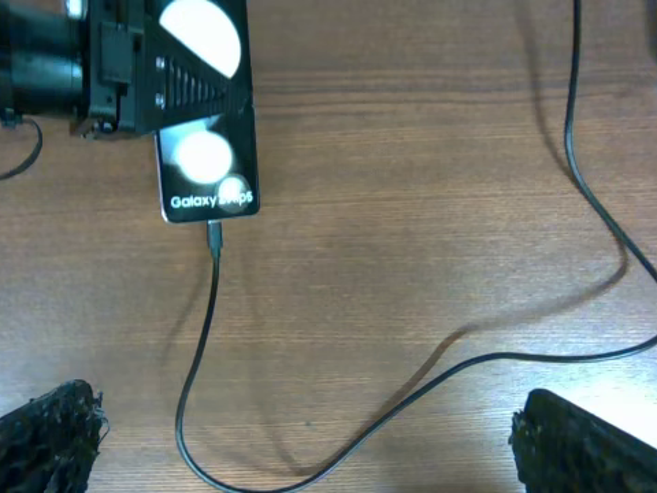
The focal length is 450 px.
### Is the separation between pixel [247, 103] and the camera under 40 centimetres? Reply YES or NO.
YES

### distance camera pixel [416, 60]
About 35.2 centimetres.

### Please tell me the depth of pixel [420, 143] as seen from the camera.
Estimated at 34.5 centimetres.

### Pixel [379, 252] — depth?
Depth: 33.7 centimetres.

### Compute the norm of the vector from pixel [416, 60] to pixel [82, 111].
I get 24.6 centimetres.

